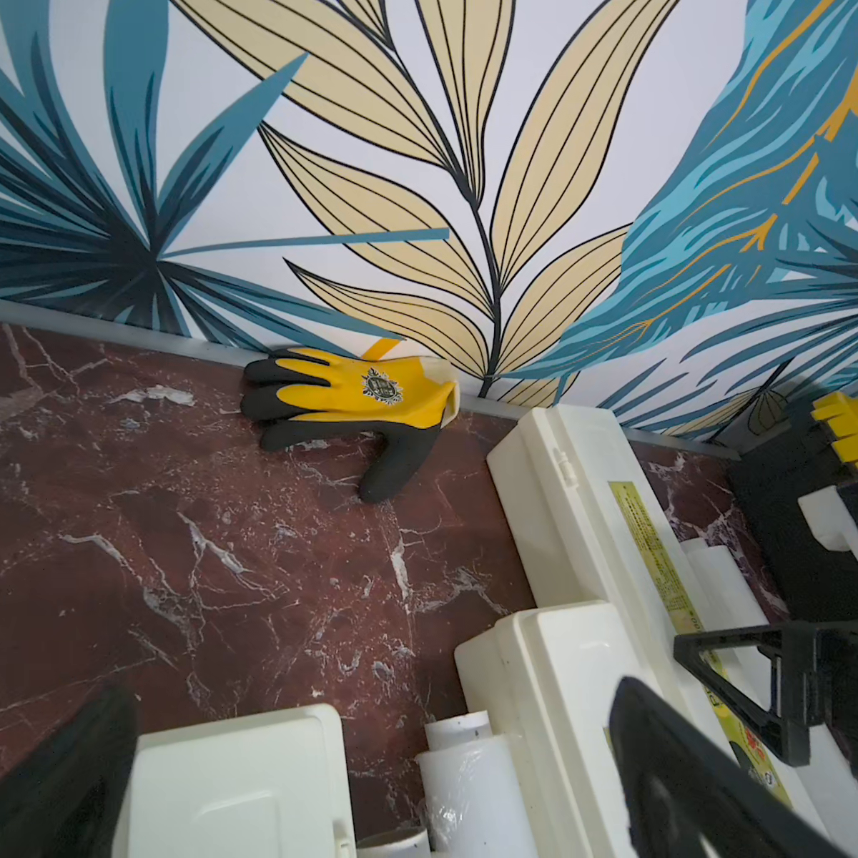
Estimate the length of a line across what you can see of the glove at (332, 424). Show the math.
True size ~ 15.6 cm
Endpoints: (252, 419), (439, 432)
Size in the image = sqrt((439 - 252)**2 + (432 - 419)**2) = 187 px
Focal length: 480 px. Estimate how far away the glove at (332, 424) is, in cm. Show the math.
Distance from the camera = focal length * true size / size in the image = 480 * 15.6 / 187 = 40.0 cm
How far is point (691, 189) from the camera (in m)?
0.388
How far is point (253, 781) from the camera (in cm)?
18.3
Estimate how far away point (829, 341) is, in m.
0.587
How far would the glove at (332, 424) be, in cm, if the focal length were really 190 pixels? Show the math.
Distance from the camera = focal length * true size / size in the image = 190 * 15.6 / 187 = 15.9 cm
